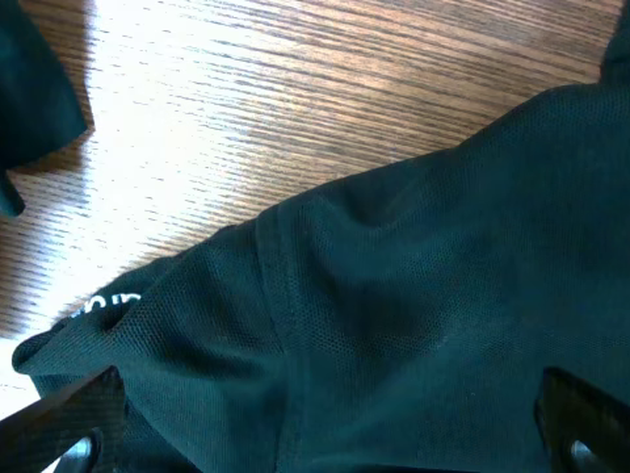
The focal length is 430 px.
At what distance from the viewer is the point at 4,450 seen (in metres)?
0.063

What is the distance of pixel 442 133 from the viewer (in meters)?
0.128

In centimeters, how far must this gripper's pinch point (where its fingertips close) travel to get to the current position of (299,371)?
3.1

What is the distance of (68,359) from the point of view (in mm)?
123

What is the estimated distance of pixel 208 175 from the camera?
0.132 meters

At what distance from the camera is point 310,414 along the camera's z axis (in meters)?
0.129

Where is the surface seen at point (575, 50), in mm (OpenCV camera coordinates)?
(76, -55, 121)

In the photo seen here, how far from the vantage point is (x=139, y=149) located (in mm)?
130

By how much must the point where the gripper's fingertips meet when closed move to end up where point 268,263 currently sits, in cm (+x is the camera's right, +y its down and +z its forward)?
(-1.6, -2.7, 2.3)

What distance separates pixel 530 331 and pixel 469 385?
2.6cm

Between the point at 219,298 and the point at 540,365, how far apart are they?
0.105 meters

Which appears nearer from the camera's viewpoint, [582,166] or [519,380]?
[582,166]

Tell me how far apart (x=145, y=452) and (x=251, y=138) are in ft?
0.360

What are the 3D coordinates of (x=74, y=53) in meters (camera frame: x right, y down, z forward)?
(-0.068, -0.052, 0.123)

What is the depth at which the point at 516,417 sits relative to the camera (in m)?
0.140

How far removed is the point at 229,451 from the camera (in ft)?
0.441

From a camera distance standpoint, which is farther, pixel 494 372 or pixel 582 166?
pixel 494 372

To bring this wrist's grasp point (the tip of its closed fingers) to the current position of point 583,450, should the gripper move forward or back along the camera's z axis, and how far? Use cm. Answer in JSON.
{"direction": "back", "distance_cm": 1.8}

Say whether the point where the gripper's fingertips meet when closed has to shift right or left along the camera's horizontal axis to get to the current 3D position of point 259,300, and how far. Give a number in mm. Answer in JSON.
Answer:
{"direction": "left", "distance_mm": 19}

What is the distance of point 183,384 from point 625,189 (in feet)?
0.460

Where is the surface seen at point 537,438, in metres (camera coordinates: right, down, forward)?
(0.077, 0.070, 0.143)

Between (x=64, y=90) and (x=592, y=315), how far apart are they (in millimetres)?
171

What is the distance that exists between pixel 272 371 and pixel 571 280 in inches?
3.77

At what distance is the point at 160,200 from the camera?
0.134 metres
